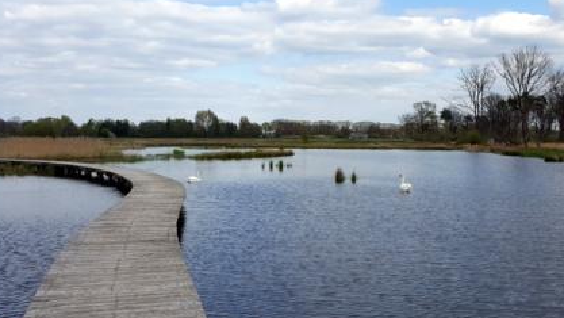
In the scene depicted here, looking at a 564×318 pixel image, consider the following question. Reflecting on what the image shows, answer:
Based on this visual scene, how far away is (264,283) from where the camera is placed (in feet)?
36.6

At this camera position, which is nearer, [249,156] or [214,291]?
[214,291]

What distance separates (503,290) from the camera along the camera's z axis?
34.6ft

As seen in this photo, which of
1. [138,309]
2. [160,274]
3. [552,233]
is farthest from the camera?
[552,233]

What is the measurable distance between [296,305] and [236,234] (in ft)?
21.0

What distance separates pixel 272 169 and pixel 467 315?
29.7 meters

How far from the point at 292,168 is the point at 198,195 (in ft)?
49.4

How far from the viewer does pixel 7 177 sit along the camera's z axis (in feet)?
112

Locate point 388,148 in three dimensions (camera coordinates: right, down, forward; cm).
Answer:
(1149, -116, 7456)

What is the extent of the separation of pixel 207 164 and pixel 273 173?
10.1 m

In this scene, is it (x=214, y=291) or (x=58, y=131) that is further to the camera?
(x=58, y=131)

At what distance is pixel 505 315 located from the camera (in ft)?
30.3

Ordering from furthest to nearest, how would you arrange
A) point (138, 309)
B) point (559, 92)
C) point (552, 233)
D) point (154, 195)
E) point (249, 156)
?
point (559, 92) > point (249, 156) > point (154, 195) > point (552, 233) > point (138, 309)

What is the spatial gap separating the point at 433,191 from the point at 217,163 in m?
22.5

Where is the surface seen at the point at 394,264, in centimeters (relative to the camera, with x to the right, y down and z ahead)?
(201, 189, 1244)

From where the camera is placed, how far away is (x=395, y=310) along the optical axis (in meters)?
9.55

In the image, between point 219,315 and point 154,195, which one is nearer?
point 219,315

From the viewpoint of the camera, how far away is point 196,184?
29.8 meters

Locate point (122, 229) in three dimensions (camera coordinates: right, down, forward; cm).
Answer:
(-321, 142, 1426)

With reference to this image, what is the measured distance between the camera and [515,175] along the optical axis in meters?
33.9

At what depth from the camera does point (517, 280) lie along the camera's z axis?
11.1 meters

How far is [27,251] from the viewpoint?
1399 cm

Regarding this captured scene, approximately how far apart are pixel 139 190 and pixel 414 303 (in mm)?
14394
